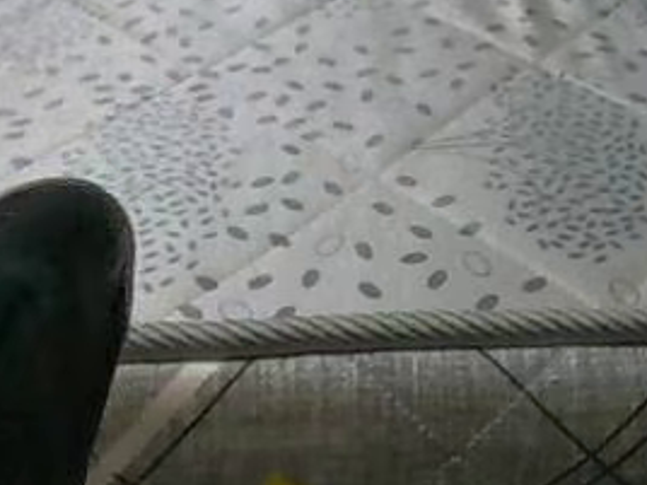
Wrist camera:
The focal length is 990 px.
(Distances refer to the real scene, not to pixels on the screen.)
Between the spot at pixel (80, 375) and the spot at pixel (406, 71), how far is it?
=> Roughly 0.331 m in a straight line.
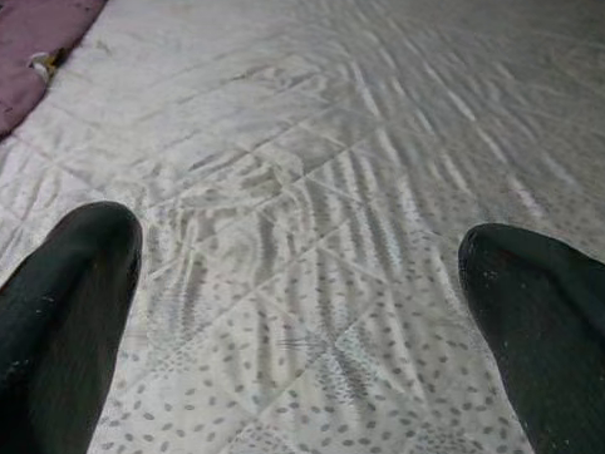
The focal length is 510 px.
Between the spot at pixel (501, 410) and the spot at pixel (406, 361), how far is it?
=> Roughly 0.082 m in a straight line.
